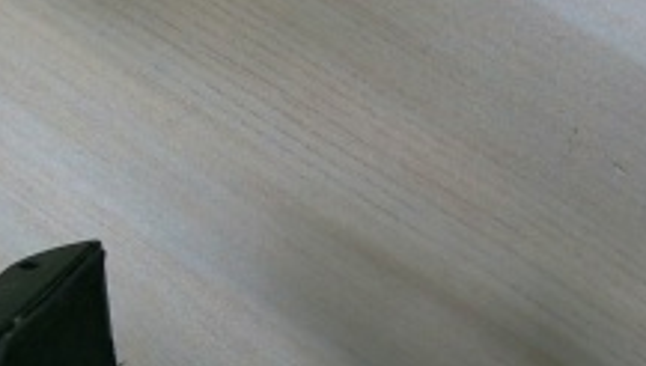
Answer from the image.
please estimate depth for the point at (608, 358)
Roughly is fine. 12 cm
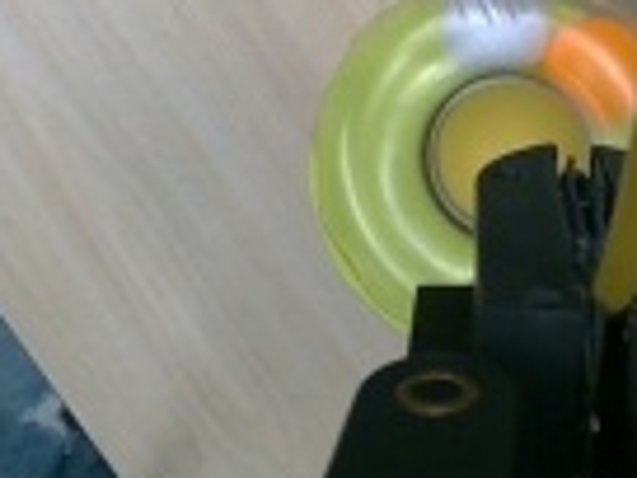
please estimate depth for the point at (53, 302)
Roughly is fine. 44 cm
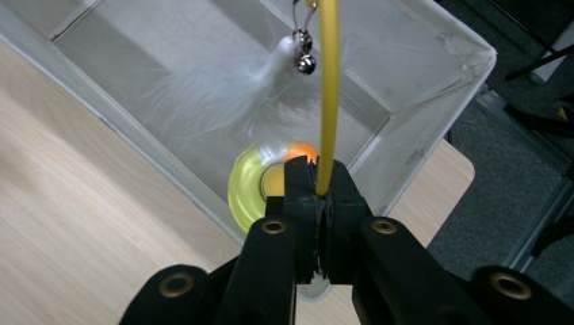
please estimate depth for the point at (137, 110)
Roughly is fine. 42 cm
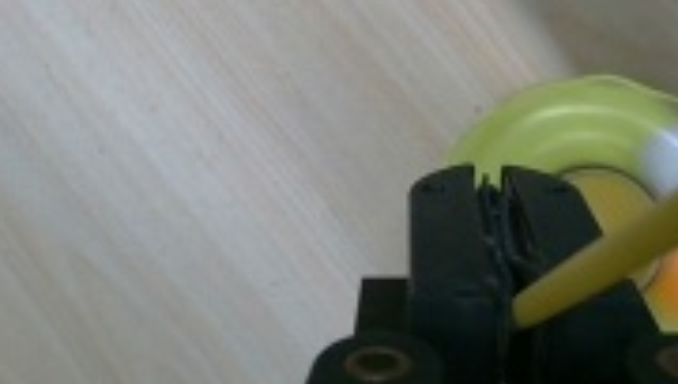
please estimate depth for the point at (348, 284)
Roughly is fine. 27 cm
